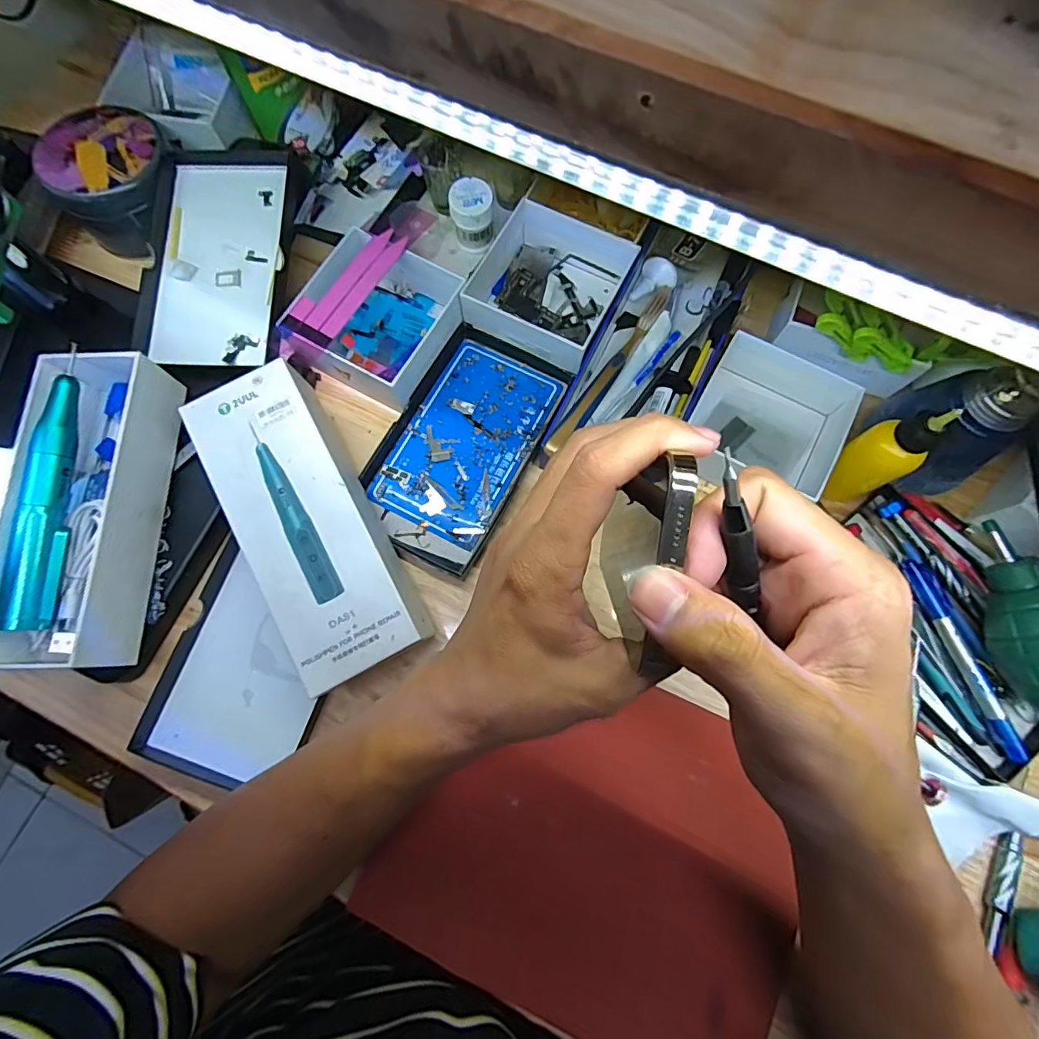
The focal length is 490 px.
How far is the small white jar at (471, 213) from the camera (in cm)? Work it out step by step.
Edges: (472, 176), (472, 251)
Physical size across the view ≈ 6.1 cm
Apparent size = 251 - 176 = 75 px
Distance from the camera = focal length · physical size / apparent size = 490 · 6.1 / 75 = 39.9 cm
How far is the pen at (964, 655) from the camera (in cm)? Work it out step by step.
Edges: (907, 561), (1021, 764)
Physical size across the view ≈ 15.1 cm
Apparent size = √((1021 - 907)² + (764 - 561)²) = 233 px
Distance from the camera = focal length · physical size / apparent size = 490 · 15.1 / 233 = 31.8 cm
